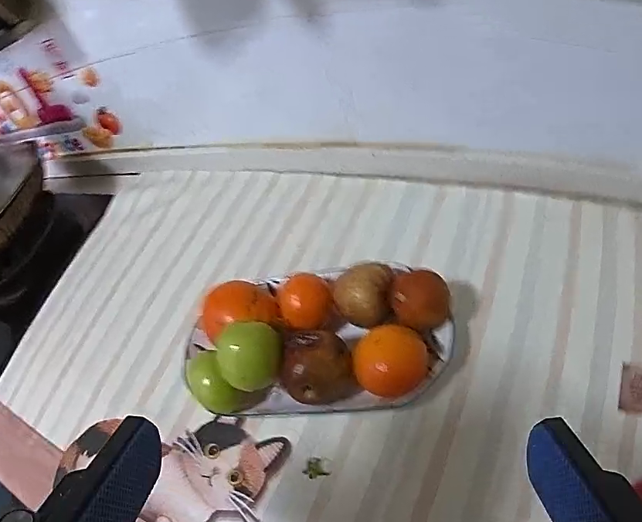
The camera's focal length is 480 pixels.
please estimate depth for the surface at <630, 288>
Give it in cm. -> I'd estimate 41.1 cm.
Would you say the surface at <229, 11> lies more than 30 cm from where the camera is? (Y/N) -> Y
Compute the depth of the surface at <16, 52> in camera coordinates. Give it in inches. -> About 26.5 in.
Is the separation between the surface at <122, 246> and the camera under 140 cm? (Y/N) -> Y
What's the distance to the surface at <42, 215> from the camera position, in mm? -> 713 mm from the camera.
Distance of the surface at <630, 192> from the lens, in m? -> About 0.460 m from the camera.
